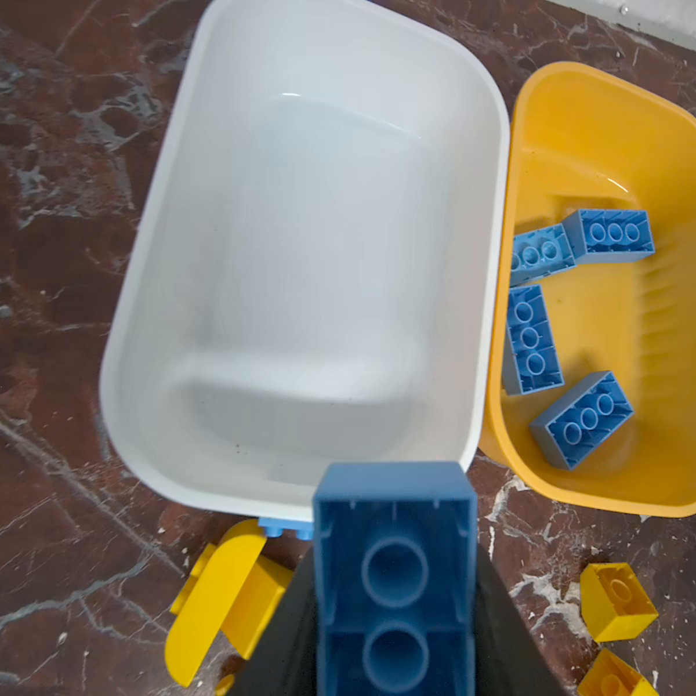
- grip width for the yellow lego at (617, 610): 4.2 centimetres
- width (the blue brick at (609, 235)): 4.1 centimetres
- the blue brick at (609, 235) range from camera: 28.1 centimetres
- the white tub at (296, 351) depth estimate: 23.4 centimetres
